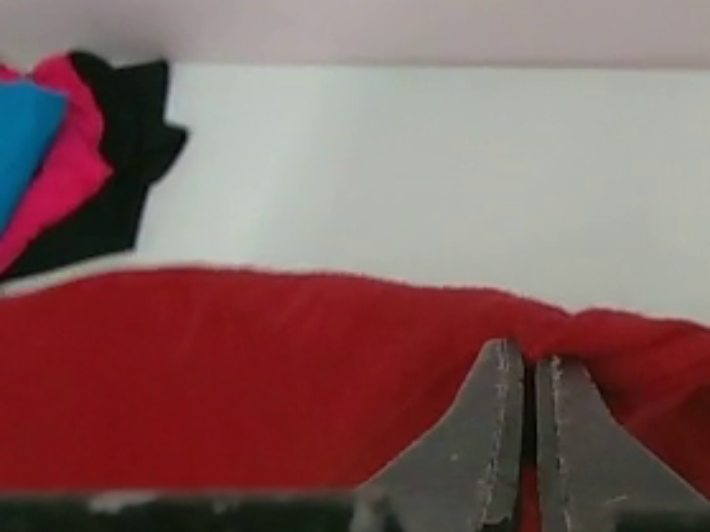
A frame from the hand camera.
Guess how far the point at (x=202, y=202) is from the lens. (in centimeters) The point at (x=202, y=202) sits about 89.8 centimeters away.
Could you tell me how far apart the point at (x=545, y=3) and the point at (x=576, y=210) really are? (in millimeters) I get 172 millimeters.
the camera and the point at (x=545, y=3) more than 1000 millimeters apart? Nope
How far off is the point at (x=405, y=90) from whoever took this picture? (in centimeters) 88.9 centimeters, roughly.
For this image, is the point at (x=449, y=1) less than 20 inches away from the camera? Nope
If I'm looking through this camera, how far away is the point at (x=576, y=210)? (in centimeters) Estimated at 76.1 centimeters.
